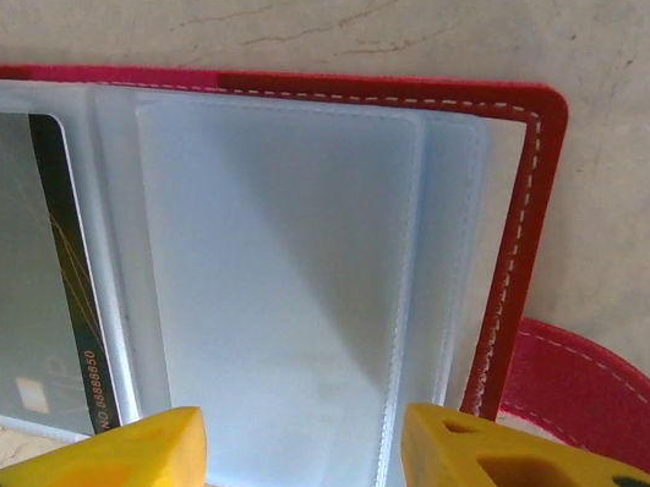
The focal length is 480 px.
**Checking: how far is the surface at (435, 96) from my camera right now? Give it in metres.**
about 0.078 m

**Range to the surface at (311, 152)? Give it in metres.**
about 0.080 m

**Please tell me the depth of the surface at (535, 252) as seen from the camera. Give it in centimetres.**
about 8.4 cm

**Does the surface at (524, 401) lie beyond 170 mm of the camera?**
nope

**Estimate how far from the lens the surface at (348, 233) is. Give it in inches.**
about 3.3 in

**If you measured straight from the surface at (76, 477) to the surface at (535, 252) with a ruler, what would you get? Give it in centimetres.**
about 8.1 cm

